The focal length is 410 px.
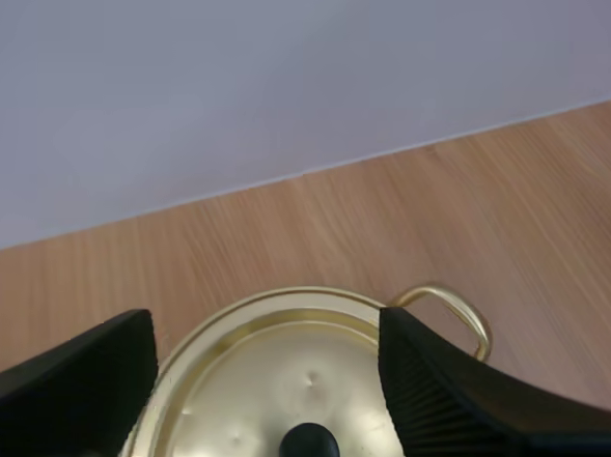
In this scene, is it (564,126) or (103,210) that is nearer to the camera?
(103,210)

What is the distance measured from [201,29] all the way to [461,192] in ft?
0.803

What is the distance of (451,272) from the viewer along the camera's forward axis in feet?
1.014

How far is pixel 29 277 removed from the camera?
0.300 m

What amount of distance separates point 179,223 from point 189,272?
0.142 ft

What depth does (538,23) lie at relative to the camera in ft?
0.923

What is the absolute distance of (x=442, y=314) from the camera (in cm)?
29.3

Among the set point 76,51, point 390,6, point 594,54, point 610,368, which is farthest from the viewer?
point 594,54

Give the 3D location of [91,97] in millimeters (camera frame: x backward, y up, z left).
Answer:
(-212, 69, 113)

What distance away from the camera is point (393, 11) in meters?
0.228

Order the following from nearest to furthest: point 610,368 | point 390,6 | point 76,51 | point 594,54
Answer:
point 76,51 < point 390,6 < point 610,368 < point 594,54

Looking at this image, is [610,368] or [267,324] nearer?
[267,324]

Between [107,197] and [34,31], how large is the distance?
0.464 feet

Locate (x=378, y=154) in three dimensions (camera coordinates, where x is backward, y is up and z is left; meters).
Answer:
(-0.359, 0.066, -0.065)

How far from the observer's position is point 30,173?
0.248m

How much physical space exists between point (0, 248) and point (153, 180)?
0.133m

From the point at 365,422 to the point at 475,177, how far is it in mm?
236

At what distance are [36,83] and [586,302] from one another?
0.380 metres

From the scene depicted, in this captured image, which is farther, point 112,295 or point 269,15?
point 112,295

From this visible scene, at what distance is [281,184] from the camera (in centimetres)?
34.2

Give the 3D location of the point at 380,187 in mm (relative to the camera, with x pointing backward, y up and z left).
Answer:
(-344, 35, -64)

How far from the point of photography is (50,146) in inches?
9.17

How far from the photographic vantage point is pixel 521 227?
32.9 centimetres
